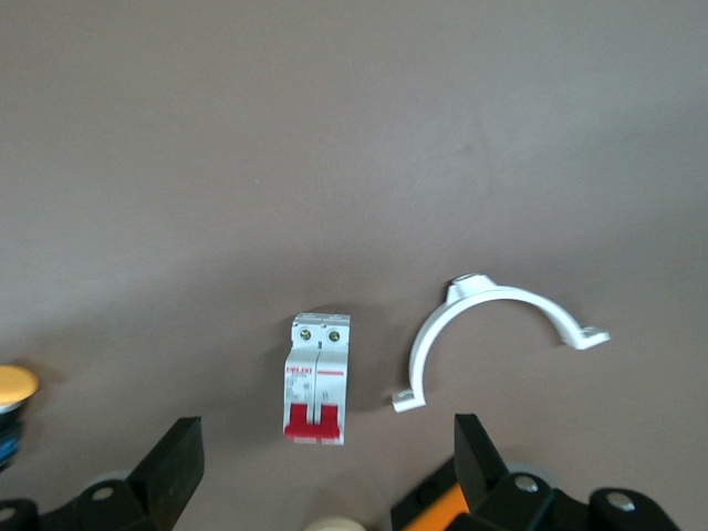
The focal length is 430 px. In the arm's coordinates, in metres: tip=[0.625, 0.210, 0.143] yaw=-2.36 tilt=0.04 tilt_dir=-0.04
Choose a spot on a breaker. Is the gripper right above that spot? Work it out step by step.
Breaker: pixel (315, 364)
Going straight down, the gripper lands at: (341, 351)
Gap right in the picture ≈ -0.015 m
Gap up in the picture ≈ -0.005 m
Picture right, in the arm's axes = (cos(yaw), sin(yaw)) = (cos(-2.36), sin(-2.36)) = (-0.710, -0.704)
Picture up, in the arm's axes = (-sin(yaw), cos(yaw)) = (0.704, -0.710)
Move = gap right × picture right + gap up × picture up = -0.015 × (-0.710, -0.704) + (-0.005) × (0.704, -0.710) = (0.007, 0.014) m
New position = tip + move = (0.625, 0.210) + (0.007, 0.014) = (0.632, 0.224) m
Length of the move = √(0.007² + 0.014²) = 0.016 m
Lined up (within 0.02 m)? 0.016 < 0.02, so yes
